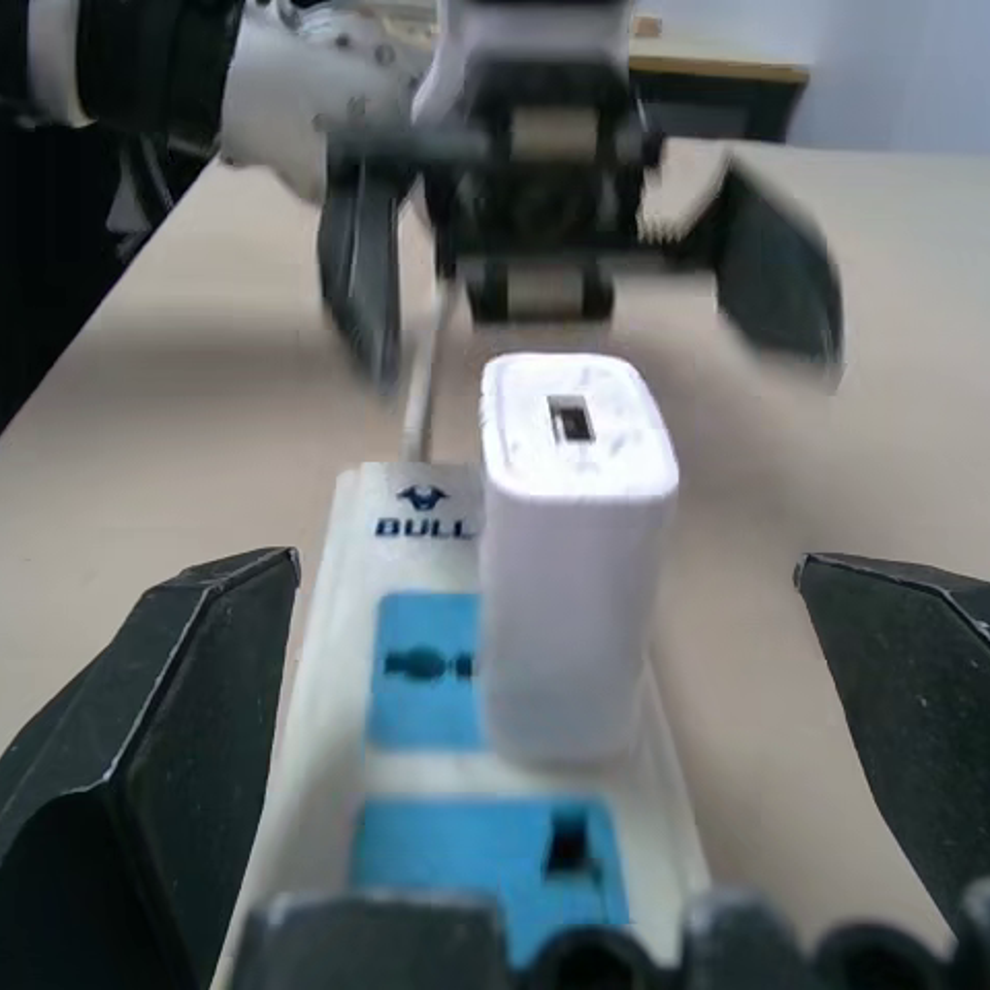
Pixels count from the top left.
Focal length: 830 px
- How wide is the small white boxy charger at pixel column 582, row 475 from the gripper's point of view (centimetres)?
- 2.3 centimetres.
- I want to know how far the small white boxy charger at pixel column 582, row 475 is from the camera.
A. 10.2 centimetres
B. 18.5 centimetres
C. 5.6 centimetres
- A.
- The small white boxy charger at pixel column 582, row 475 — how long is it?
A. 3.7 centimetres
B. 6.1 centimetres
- B.
